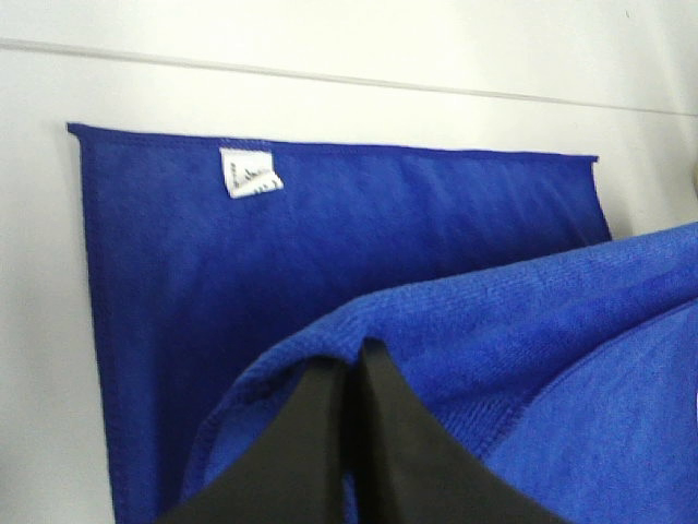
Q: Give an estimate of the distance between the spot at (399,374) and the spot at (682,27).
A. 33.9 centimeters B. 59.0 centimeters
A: B
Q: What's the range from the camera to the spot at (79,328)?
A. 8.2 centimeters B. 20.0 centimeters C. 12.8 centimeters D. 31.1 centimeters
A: B
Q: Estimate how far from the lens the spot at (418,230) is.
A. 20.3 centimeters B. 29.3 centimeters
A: B
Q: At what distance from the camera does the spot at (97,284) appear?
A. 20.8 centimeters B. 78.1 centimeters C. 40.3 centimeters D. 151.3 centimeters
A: A
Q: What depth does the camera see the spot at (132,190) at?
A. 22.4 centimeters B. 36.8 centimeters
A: A
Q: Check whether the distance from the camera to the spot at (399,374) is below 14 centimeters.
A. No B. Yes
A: B
